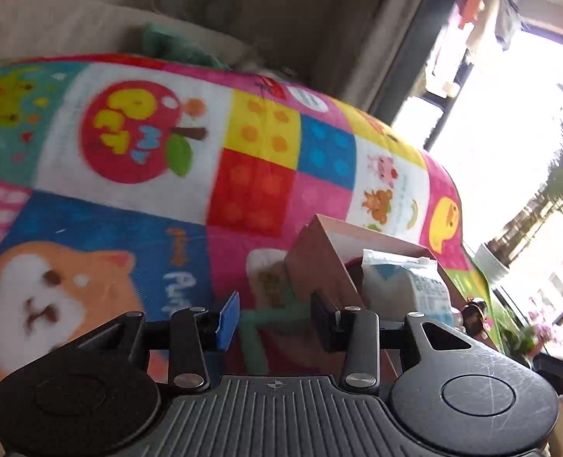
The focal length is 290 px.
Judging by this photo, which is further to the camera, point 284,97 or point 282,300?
point 284,97

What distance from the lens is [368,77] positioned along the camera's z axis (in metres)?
0.711

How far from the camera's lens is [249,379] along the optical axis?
0.062 metres

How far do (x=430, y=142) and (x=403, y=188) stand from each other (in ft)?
8.085

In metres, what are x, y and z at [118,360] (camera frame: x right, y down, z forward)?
(-0.042, 0.035, 0.062)

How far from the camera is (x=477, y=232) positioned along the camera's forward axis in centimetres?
204.3

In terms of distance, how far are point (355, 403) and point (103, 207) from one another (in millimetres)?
281

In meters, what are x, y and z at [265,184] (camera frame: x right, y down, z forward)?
(-0.018, -0.052, 0.344)

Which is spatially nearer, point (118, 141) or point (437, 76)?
point (118, 141)

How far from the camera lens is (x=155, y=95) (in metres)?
0.287

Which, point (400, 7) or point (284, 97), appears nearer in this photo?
point (284, 97)

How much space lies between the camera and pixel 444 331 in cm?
8.0

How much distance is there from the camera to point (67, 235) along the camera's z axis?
20.1 centimetres

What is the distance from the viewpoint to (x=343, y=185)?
15.77 inches

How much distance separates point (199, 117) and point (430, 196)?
0.437 metres

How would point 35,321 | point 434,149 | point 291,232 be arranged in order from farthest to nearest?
1. point 434,149
2. point 291,232
3. point 35,321

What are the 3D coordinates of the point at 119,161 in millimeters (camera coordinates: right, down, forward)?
(-167, -69, 263)

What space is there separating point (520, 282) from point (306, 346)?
6.732ft

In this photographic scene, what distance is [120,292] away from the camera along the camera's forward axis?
19.1 cm

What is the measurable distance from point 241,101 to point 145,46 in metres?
0.573

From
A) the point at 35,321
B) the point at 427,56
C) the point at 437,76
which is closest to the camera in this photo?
the point at 35,321

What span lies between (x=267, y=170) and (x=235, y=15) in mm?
884

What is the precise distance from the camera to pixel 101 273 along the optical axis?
19.4cm
